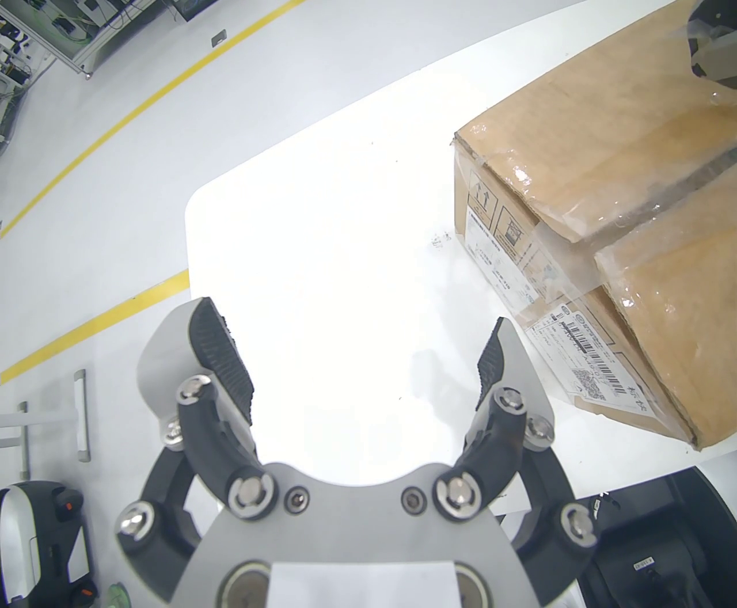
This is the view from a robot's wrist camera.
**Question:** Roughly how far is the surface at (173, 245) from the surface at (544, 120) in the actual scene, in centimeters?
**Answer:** 160.3 cm

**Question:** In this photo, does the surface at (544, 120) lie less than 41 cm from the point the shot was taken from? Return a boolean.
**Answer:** true

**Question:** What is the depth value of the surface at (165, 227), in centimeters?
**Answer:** 140.7 cm

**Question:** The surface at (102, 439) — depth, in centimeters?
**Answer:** 125.0 cm

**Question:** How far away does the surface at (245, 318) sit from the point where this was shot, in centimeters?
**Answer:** 42.3 cm

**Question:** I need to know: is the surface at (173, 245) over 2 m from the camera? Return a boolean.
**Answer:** false

